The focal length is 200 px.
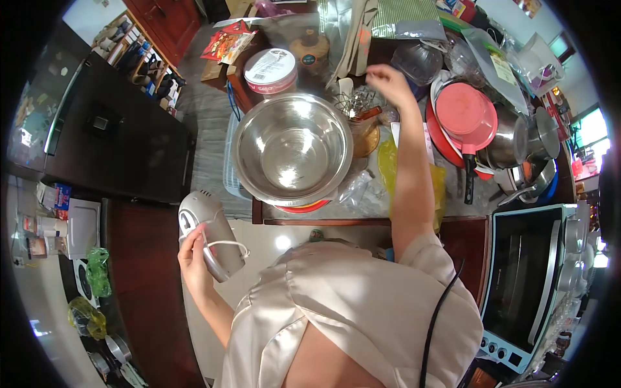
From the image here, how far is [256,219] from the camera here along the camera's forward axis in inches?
24.00

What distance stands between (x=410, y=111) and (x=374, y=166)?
0.32 metres

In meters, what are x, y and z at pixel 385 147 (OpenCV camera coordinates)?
(0.246, -0.166, 0.603)

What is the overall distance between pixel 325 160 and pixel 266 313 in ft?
1.13

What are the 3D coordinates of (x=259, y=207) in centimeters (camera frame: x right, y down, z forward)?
(-15.5, 2.9, 60.8)

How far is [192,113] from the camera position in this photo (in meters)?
1.48

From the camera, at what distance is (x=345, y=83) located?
17.57 inches

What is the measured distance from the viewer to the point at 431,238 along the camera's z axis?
27.1cm

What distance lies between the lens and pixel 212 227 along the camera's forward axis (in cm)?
35.9

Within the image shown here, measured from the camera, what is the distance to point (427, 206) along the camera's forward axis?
1.042 feet

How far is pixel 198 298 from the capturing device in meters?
0.29

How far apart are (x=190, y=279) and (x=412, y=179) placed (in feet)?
1.44

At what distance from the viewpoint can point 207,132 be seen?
1475 mm

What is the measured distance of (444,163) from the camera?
62.5 centimetres

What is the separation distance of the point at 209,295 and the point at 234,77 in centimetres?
42.0

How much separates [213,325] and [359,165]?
0.57 m

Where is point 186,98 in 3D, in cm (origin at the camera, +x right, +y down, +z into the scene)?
(-120.5, -98.5, 149.7)
